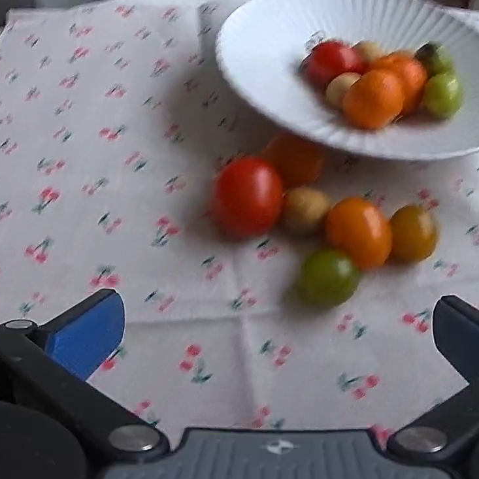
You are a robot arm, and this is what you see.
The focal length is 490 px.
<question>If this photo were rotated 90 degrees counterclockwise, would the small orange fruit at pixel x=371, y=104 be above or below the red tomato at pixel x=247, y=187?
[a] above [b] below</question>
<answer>[a]</answer>
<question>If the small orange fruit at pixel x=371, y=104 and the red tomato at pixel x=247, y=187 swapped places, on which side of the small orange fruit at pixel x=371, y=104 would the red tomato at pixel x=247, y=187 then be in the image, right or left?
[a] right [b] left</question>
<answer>[a]</answer>
